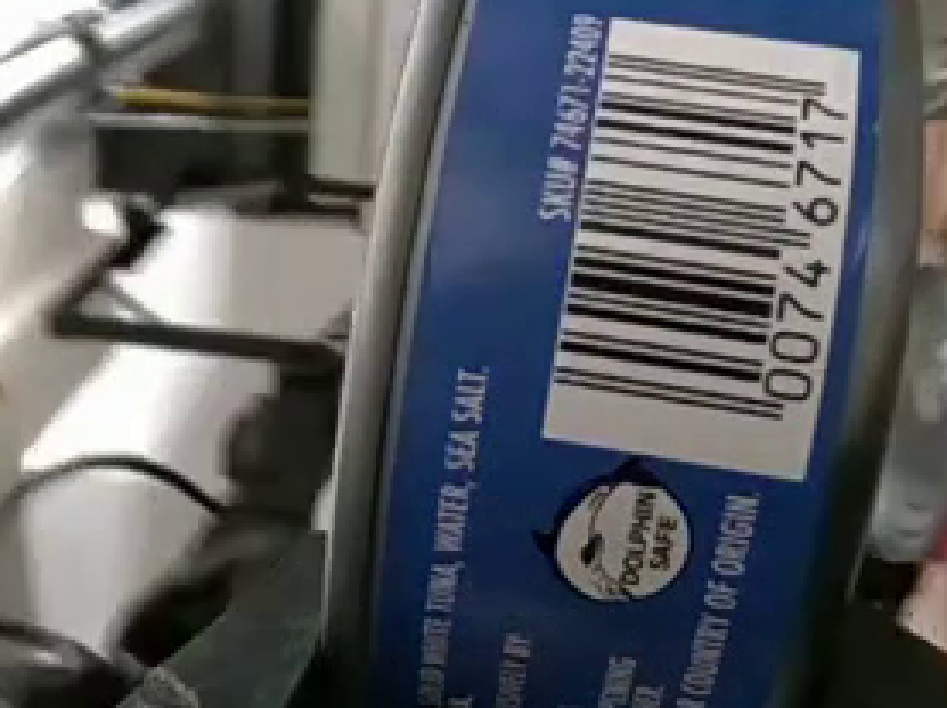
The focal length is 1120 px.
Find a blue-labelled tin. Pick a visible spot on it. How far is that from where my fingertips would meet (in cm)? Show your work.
Where the fingertips would meet: pixel (548, 588), depth ~ 10.9 cm
Blue-labelled tin: pixel (634, 377), depth ~ 7.3 cm
Forward = object depth - fingertip depth = 7.3 - 10.9 = -3.6 cm
Right of the fingertips ~ 0.2 cm
Down from the fingertips ~ -2.0 cm
Straight-line distance = sqrt(forward**2 + right**2 + down**2) = sqrt((-3.6)**2 + 0.2**2 + (-2.0)**2) = 4.1 cm
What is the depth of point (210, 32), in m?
4.24
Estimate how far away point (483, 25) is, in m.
0.08
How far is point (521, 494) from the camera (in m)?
0.07
